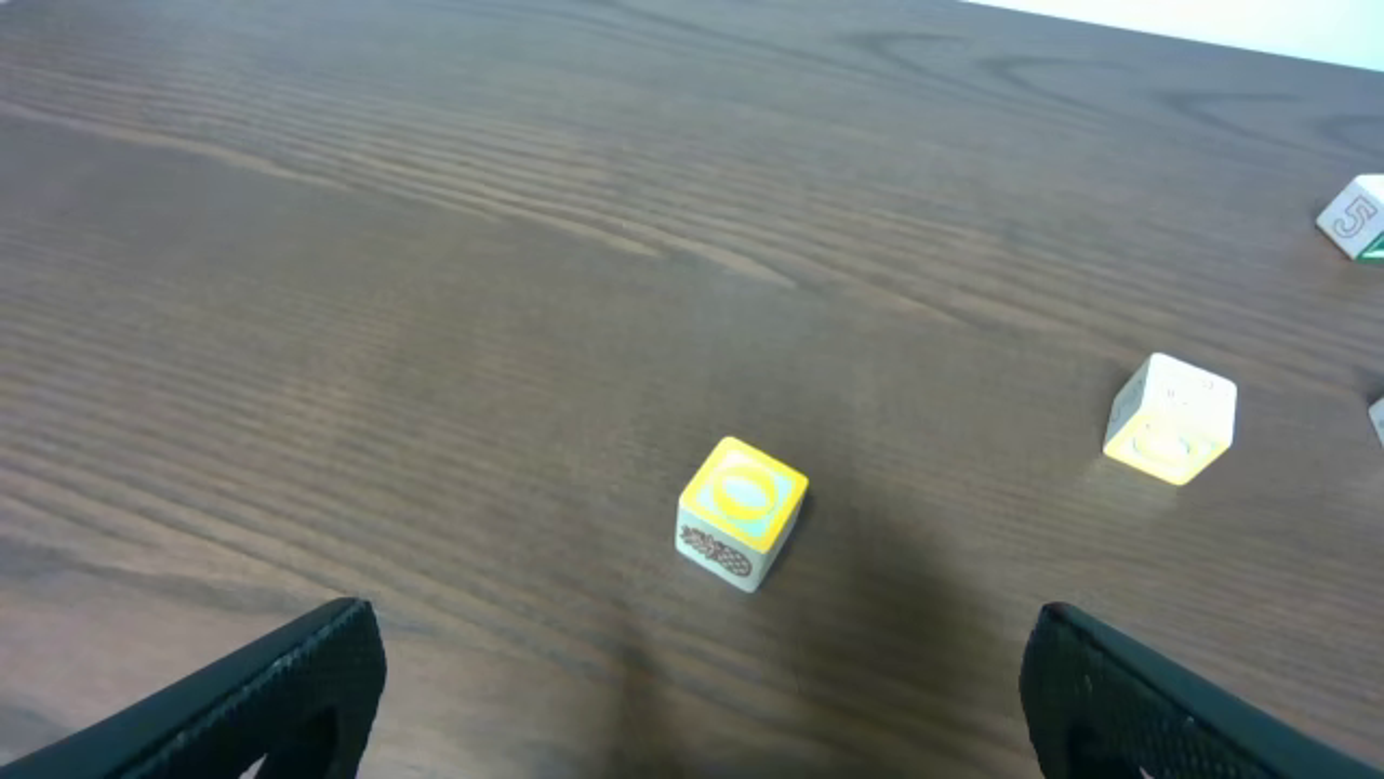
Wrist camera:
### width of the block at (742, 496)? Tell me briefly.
Measured across, the block at (742, 496) comes to 31mm.

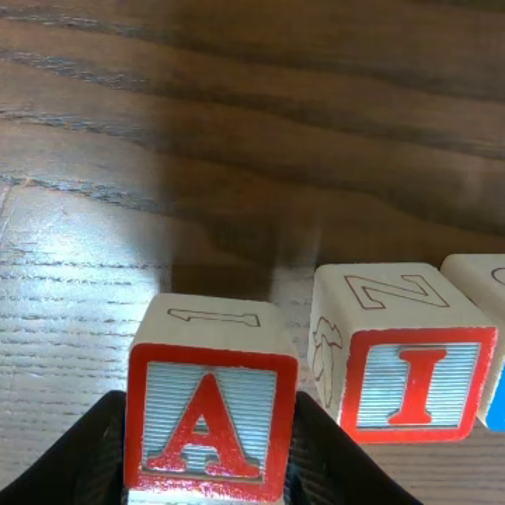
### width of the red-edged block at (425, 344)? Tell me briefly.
Measured across, the red-edged block at (425, 344) comes to 28mm.

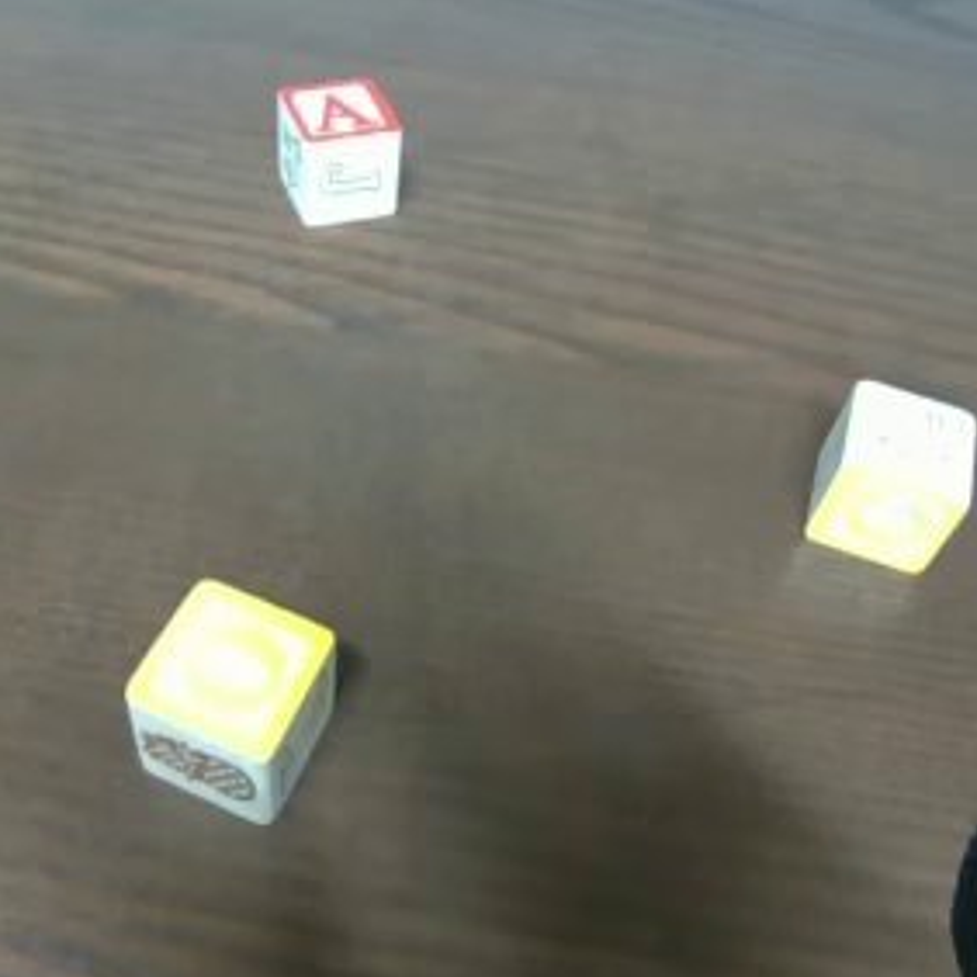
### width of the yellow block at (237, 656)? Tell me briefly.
Measured across, the yellow block at (237, 656) comes to 29mm.

